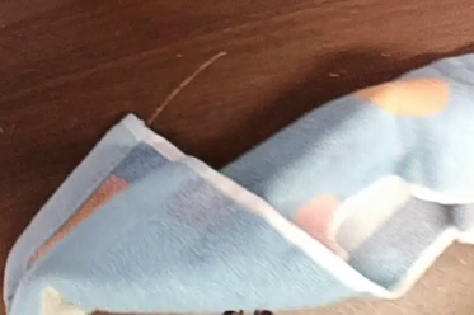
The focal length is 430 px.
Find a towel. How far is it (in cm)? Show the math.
Location: (339, 210)
Opposite edges: (310, 112), (348, 298)
Apparent span = √((348 − 310)² + (298 − 112)²) = 190 px
Physical span ≈ 8.5 cm
Depth = focal length × physical span / apparent span = 430 × 8.5 / 190 = 19.2 cm
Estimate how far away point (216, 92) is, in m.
0.207
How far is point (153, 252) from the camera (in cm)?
15.1
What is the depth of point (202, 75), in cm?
20.7
